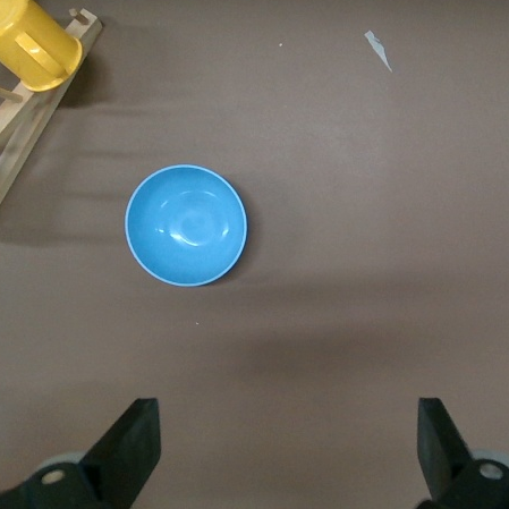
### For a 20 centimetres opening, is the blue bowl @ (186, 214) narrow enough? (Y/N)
Y

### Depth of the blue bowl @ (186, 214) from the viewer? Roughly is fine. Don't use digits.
fifty-two centimetres

